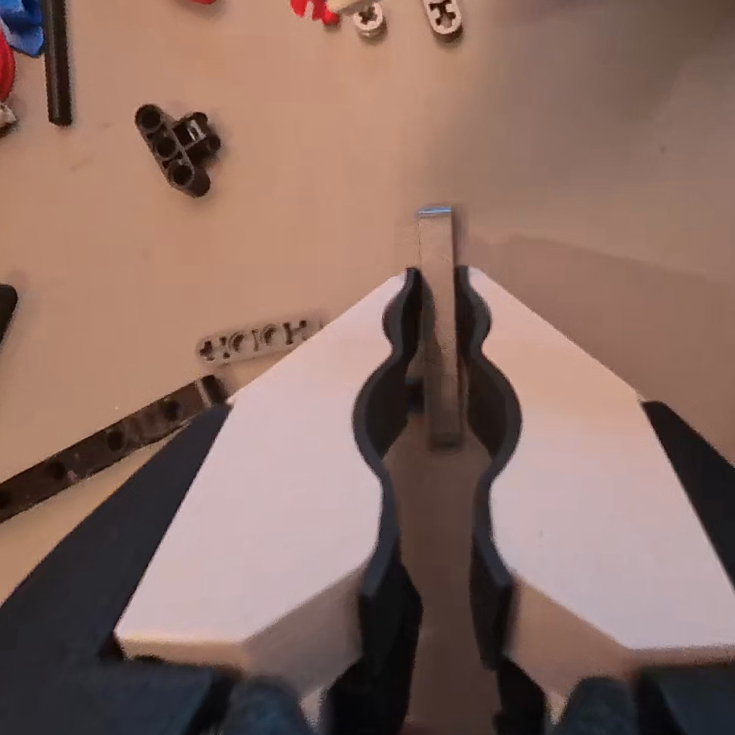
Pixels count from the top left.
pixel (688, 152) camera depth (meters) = 0.141
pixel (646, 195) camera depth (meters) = 0.143
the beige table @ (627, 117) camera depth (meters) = 0.144
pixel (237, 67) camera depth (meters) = 0.165
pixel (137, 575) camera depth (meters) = 0.074
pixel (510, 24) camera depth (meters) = 0.150
